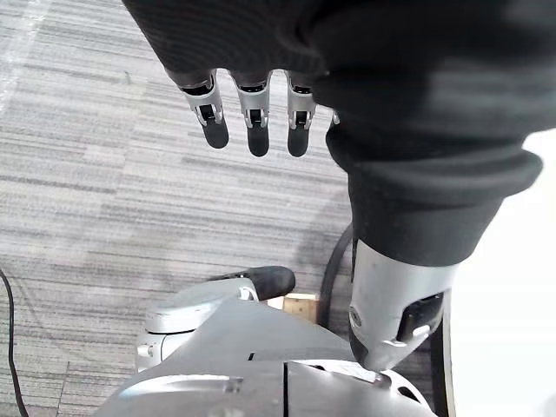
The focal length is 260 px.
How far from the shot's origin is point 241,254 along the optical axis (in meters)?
0.557

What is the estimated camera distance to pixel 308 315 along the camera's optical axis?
1.807 ft

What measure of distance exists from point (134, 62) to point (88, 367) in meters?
0.659

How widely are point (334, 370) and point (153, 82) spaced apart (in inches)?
27.89

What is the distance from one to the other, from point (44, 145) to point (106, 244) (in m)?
0.255

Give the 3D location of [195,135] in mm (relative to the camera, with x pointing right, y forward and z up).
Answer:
(-207, 606, 188)

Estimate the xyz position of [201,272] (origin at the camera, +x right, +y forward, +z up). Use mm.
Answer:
(-172, 535, -114)

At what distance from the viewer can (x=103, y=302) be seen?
0.499 meters

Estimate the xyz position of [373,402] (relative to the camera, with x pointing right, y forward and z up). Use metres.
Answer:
(0.039, 0.118, -0.084)

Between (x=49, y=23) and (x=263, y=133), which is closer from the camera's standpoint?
(x=263, y=133)

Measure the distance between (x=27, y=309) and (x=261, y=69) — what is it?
25.57 inches

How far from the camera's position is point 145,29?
2.98 inches

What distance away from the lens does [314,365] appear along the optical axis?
0.465ft

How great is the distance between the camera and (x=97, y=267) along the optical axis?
0.511 m

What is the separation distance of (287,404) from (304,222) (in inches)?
19.27

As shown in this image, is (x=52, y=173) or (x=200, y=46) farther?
(x=52, y=173)

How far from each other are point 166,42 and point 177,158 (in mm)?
553

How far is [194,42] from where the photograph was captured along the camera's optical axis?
75mm

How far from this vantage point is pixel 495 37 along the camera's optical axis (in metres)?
0.039

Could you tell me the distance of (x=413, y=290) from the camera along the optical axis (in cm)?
7.3

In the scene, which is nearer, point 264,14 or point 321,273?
point 264,14

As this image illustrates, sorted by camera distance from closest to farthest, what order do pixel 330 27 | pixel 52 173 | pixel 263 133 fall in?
1. pixel 330 27
2. pixel 263 133
3. pixel 52 173

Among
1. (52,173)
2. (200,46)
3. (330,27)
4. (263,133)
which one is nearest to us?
(330,27)
